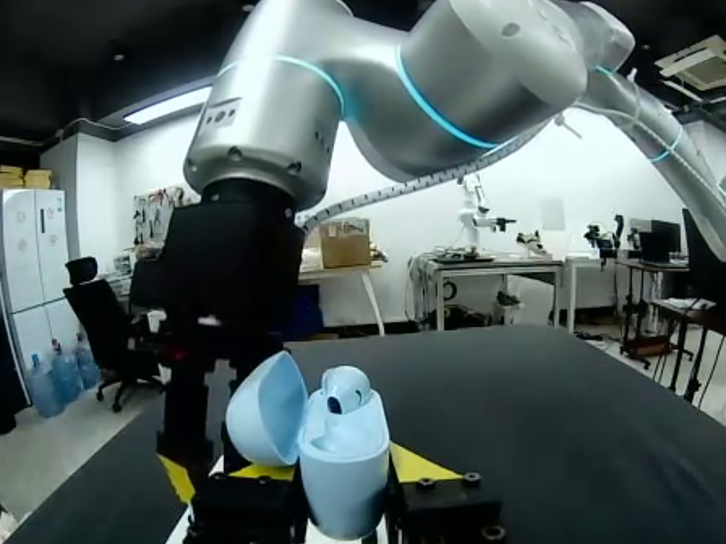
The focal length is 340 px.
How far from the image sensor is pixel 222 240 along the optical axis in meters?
0.166

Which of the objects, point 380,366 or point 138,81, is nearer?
point 380,366

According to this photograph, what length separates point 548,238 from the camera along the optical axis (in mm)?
2503

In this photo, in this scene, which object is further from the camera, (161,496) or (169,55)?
(169,55)

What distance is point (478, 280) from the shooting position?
3.056m

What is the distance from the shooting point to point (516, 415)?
317 mm

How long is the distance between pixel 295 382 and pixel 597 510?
0.241 meters

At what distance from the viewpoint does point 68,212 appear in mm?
2470

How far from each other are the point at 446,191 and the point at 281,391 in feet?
10.275

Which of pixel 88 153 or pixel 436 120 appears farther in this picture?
pixel 88 153

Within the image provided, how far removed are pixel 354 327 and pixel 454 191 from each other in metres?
1.575

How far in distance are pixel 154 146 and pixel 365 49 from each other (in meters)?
3.860

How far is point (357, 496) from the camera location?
7.9cm

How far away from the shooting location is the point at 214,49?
2381 mm

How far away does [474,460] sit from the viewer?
251mm

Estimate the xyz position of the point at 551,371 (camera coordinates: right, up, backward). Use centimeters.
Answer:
(26.5, -13.0, -40.9)

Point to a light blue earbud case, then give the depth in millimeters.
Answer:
(344, 468), 77 millimeters

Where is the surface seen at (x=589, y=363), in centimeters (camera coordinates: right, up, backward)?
(34.1, -12.5, -41.8)
